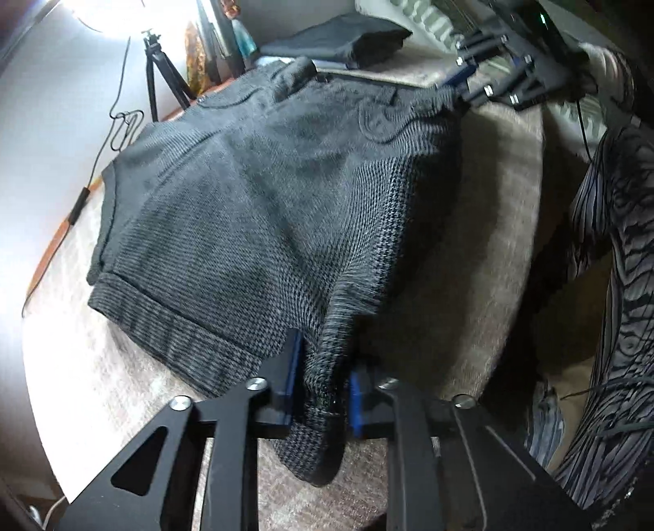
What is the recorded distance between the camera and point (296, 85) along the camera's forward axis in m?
0.239

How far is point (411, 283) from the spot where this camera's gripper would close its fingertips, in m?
0.059

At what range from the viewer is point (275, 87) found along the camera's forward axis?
23.7 centimetres

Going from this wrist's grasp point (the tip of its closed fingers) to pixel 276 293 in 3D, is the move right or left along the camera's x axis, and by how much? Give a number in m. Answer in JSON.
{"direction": "left", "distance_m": 0.022}

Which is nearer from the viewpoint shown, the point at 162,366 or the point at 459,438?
the point at 459,438

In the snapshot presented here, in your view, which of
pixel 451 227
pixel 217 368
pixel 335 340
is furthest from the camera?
pixel 451 227

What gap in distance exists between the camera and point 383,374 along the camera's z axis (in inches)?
3.30

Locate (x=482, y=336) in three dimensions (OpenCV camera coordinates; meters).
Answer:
(0.090, 0.037, 0.118)

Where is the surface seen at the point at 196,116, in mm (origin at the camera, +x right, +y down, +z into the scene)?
(-178, -220, 275)

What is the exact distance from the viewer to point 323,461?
0.267ft

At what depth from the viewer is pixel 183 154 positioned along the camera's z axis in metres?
0.188

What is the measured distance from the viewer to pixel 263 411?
68 millimetres

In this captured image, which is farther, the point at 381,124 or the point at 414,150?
the point at 381,124

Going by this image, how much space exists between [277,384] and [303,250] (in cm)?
7.4

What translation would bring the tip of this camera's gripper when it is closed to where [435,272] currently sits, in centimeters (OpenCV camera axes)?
(6.8, -3.4, 0.9)

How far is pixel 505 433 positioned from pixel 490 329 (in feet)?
0.288

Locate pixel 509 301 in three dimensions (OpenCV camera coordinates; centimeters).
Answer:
(11.5, 1.8, 12.2)

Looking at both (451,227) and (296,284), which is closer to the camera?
(296,284)

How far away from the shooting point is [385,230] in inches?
4.27

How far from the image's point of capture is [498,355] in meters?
0.111

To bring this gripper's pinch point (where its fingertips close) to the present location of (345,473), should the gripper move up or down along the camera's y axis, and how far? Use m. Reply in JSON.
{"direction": "down", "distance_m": 0.067}

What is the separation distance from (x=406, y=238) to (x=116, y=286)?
0.614ft

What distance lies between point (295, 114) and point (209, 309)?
0.619ft

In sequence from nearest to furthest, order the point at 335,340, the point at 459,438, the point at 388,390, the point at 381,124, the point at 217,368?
the point at 459,438, the point at 388,390, the point at 335,340, the point at 217,368, the point at 381,124

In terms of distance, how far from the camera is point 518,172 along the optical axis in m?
0.169

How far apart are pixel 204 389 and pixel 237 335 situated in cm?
3.8

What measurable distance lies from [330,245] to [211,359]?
88 mm
